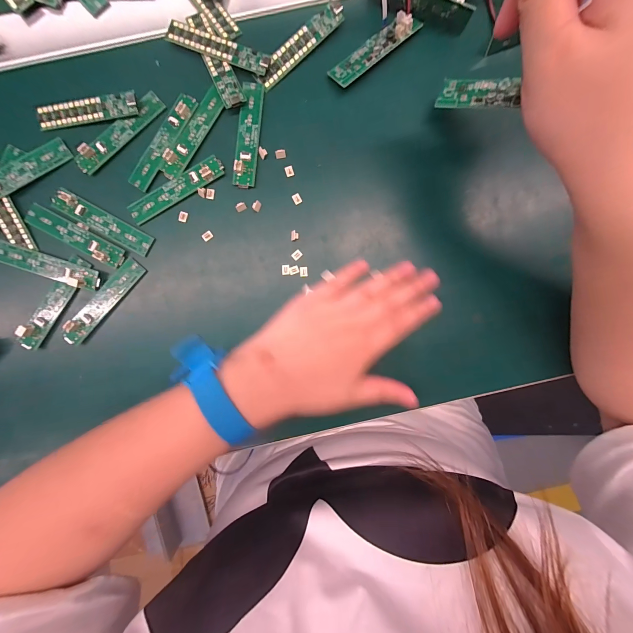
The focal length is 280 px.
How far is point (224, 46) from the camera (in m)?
0.22
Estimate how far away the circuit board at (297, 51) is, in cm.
22.4
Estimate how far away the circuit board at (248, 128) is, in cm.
22.7
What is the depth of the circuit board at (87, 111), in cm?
22.1
